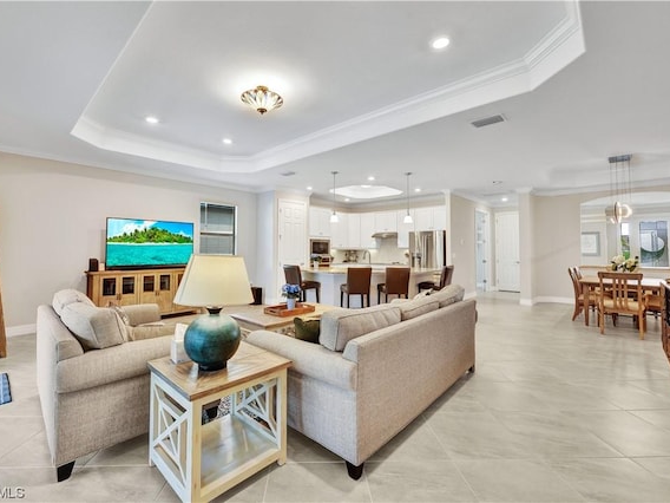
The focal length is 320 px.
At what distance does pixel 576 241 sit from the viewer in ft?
24.1

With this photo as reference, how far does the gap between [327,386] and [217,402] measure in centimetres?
90

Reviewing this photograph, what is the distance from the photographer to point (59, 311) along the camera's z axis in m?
2.09

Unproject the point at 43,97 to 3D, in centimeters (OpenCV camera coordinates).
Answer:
(-267, -141, 285)

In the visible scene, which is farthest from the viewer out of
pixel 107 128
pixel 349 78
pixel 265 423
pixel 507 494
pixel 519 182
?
pixel 519 182

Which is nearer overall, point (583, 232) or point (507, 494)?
point (507, 494)

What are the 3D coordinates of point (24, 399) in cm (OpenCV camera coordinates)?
(-247, 117, 247)

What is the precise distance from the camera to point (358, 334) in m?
1.90

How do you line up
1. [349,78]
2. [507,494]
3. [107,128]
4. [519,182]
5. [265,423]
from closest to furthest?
[507,494] → [265,423] → [349,78] → [107,128] → [519,182]

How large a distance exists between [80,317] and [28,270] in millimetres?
3728

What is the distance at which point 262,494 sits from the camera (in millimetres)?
1587

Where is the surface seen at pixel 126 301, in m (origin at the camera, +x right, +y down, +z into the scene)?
(-3.28, 0.78, 4.95)

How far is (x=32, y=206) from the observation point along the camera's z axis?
4.33 m

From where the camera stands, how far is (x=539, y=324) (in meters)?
5.43

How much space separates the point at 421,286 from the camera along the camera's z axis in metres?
6.19

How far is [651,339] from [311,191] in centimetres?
620

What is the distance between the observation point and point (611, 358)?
373 cm

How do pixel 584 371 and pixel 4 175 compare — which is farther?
pixel 4 175

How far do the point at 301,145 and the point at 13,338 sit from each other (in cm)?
463

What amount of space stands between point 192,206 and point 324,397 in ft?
17.6

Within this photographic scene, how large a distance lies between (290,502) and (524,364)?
9.81 ft

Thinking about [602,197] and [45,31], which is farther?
[602,197]

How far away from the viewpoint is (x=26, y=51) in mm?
2204
